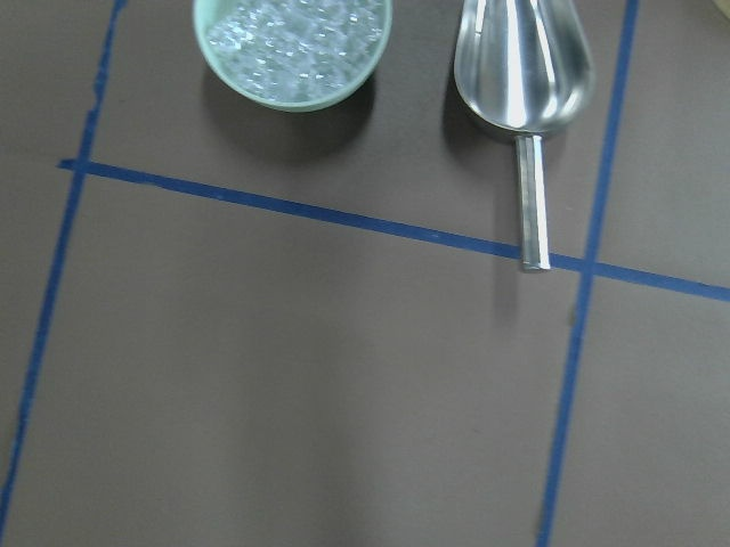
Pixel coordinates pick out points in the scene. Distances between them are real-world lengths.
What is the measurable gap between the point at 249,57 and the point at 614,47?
0.932 feet

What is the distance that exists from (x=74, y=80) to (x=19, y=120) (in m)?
0.05

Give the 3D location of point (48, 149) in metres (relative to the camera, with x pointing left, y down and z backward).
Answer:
(0.250, -0.096, -0.413)

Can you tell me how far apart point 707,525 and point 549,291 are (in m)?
0.21

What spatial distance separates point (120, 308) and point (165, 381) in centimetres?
6.6

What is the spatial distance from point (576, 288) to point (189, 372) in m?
0.30

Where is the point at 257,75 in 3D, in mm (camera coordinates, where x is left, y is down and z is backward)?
(80, -144, -386)

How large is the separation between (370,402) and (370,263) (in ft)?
0.34

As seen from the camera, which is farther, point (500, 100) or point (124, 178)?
point (124, 178)

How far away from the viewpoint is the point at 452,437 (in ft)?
1.29

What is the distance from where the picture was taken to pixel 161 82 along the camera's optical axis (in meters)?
0.42

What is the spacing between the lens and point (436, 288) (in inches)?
15.86

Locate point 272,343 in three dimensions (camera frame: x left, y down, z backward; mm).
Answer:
(72, 55, -401)

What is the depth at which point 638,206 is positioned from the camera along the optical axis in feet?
1.33

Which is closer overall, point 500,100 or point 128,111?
point 500,100

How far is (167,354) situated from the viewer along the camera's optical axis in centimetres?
40.2

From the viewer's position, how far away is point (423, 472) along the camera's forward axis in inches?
15.47

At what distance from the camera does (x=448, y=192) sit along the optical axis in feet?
1.34

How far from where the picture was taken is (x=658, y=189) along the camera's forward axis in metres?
0.41

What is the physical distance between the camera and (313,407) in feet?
1.30
